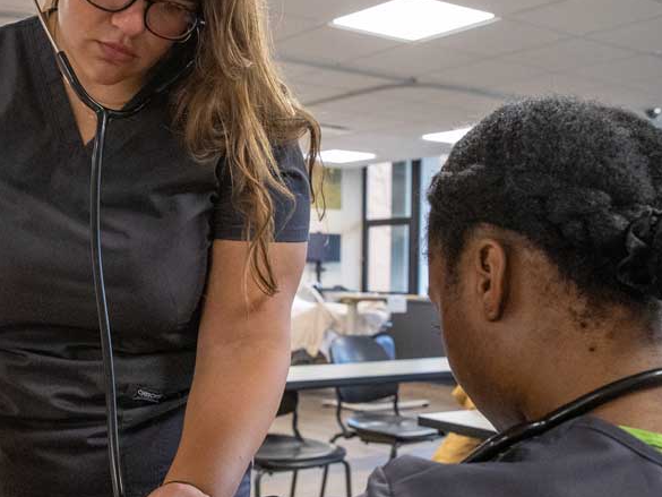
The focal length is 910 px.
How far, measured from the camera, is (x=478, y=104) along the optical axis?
748 centimetres

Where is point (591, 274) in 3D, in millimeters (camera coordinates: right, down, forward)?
(176, 18, 652)

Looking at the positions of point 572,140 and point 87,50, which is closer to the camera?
point 572,140

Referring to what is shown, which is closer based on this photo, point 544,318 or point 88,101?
point 544,318

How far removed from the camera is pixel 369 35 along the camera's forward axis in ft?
18.2

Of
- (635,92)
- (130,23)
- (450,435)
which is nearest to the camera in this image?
(130,23)

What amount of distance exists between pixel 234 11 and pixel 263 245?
236 millimetres

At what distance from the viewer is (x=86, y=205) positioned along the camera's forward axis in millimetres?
882

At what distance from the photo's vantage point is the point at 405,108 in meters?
7.80

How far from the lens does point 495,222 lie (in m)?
0.68

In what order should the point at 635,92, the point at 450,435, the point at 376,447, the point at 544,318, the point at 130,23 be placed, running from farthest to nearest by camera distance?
1. the point at 635,92
2. the point at 376,447
3. the point at 450,435
4. the point at 130,23
5. the point at 544,318

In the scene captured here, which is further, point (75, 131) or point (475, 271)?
point (75, 131)

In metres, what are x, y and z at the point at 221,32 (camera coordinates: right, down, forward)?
(-0.11, -0.22, 0.91)

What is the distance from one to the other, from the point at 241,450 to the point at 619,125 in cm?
45

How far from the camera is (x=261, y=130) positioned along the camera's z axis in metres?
0.94

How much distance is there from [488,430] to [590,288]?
6.84 ft

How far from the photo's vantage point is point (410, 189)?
1116 cm

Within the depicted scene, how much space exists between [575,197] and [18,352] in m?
0.57

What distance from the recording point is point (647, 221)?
0.65 metres

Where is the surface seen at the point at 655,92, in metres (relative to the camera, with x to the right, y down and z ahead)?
(2.38, -1.15, 7.20)

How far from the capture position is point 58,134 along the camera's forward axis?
911 millimetres

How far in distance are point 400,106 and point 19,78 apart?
6.95 metres

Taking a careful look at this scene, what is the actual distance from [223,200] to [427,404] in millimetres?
6717
